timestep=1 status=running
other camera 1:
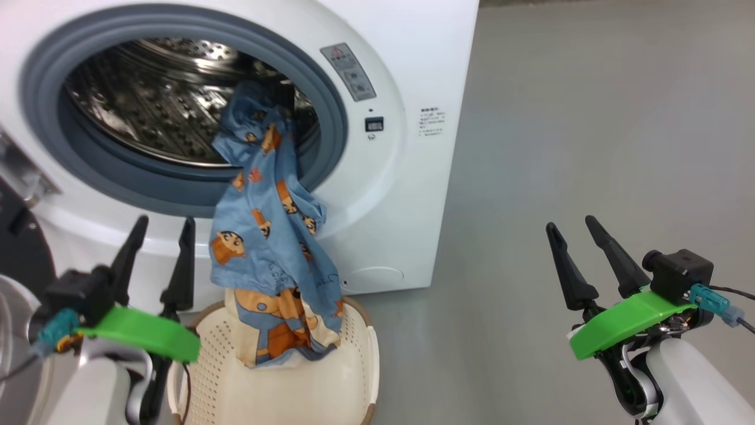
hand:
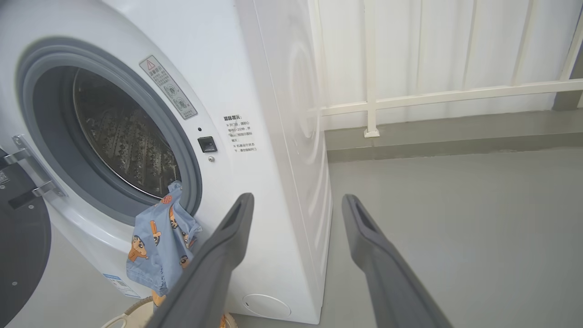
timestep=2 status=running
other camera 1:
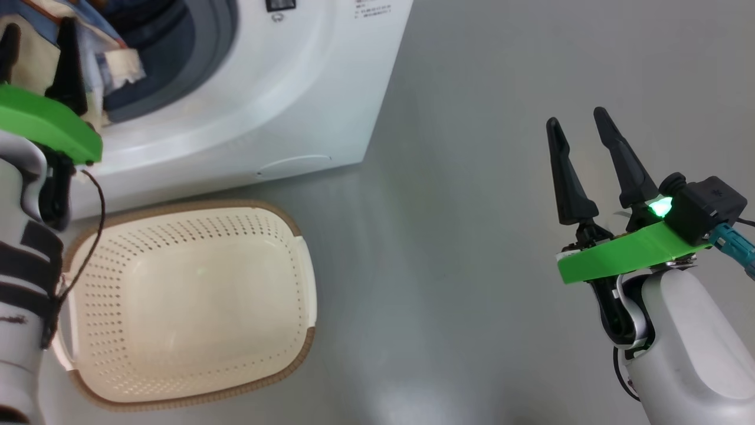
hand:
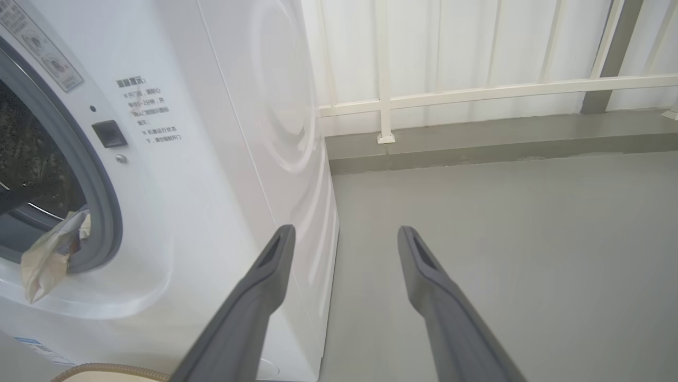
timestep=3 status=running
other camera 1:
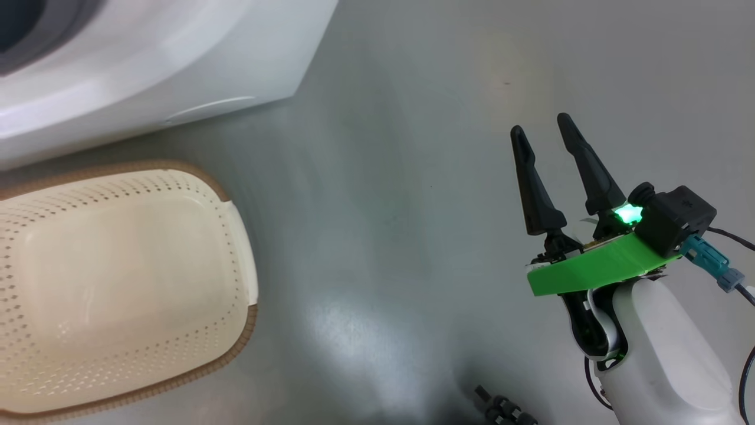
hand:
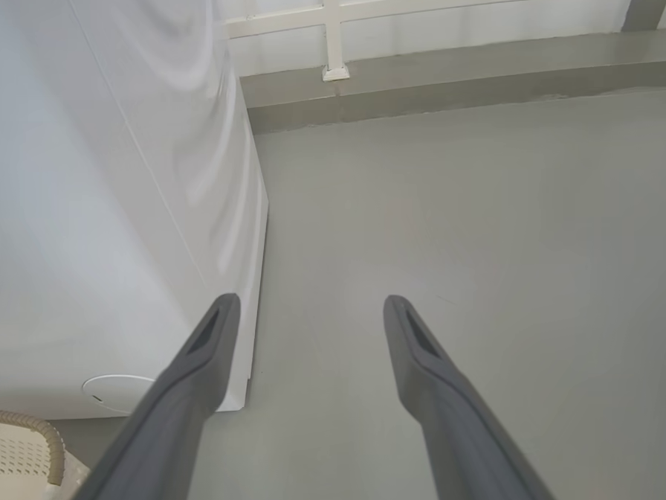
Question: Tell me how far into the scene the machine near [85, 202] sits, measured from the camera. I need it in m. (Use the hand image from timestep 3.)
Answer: Around 0.207 m.

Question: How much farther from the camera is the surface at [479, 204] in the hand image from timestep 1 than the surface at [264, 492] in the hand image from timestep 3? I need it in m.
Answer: 0.350 m.

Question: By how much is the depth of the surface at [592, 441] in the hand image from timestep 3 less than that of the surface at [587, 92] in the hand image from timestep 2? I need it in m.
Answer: 0.609 m.

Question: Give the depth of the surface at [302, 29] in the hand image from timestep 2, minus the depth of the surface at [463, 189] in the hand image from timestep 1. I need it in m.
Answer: -0.307 m.

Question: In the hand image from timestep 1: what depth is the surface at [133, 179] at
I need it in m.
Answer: Around 0.539 m.

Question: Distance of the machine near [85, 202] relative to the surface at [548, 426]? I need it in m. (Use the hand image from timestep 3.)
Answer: Around 0.494 m.

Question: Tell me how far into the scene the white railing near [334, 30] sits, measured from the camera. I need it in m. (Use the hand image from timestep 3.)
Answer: Around 1.013 m.

